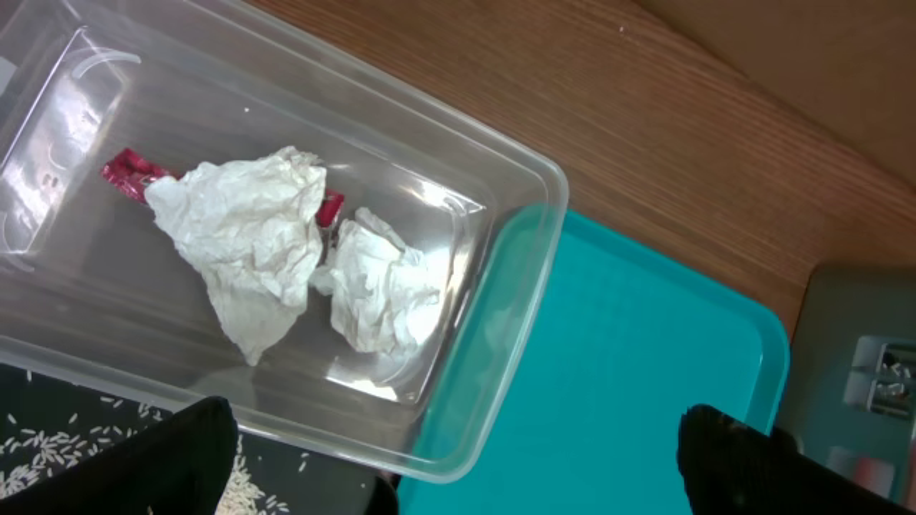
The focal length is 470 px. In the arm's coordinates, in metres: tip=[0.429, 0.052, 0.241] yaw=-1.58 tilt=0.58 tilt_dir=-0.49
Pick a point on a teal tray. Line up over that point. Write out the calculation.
Teal tray: pixel (653, 344)
Where the gripper would land: (360, 327)
Error right in the picture ~ 0.250 m
Error up in the picture ~ -0.022 m
Picture right, in the arm's axes = (cos(yaw), sin(yaw)) = (cos(-1.58), sin(-1.58)) = (-0.009, -1.000)
Picture up, in the arm's axes = (-sin(yaw), cos(yaw)) = (1.000, -0.009)
Move = error right * picture right + error up * picture up = 0.250 * (-0.009, -1.000) + (-0.022) * (1.000, -0.009) = (-0.024, -0.250) m
Goal = tip + move = (0.429, 0.052) + (-0.024, -0.250) = (0.405, -0.198) m
Length of the move = sqrt((-0.024)**2 + (-0.250)**2) = 0.251 m
Lined up already (within 0.02 m)? 0.251 >= 0.02, so no
